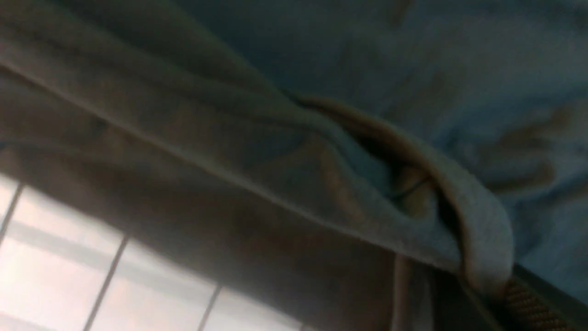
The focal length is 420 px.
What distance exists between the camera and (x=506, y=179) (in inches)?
8.03

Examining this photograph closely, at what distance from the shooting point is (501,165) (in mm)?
202

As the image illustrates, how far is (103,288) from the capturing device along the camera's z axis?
0.635 ft

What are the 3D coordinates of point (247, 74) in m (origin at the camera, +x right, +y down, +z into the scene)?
(-0.023, -0.042, 0.175)

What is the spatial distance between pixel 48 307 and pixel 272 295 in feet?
0.336

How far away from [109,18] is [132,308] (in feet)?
0.423

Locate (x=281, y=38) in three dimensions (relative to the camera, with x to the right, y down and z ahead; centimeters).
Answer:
(-0.9, -5.9, 18.2)

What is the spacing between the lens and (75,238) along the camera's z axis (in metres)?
0.187

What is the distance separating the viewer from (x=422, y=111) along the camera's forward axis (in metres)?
0.194

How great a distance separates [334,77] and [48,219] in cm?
14.1

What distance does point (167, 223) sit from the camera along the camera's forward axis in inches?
7.32

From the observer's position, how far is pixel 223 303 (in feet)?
0.666

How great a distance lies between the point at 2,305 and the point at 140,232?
7.2 cm

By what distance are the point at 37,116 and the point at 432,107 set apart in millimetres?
169

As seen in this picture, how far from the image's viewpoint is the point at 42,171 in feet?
0.578

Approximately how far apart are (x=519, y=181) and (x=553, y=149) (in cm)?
2.2

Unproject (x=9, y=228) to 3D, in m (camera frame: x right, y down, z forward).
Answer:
(-0.127, 0.024, 0.181)

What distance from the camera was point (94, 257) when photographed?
0.190 m
